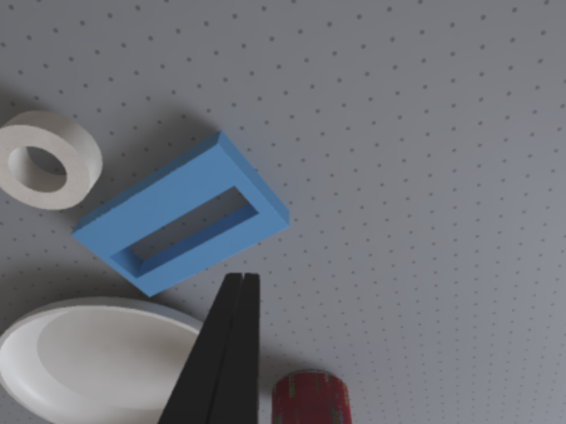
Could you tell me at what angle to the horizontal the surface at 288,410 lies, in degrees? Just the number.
90
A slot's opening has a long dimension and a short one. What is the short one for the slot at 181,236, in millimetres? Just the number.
26
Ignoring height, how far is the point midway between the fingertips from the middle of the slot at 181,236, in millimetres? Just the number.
98
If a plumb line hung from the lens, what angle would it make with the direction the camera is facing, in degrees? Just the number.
39
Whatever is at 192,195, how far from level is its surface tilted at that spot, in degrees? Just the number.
0
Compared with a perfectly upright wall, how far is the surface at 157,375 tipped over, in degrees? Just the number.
90
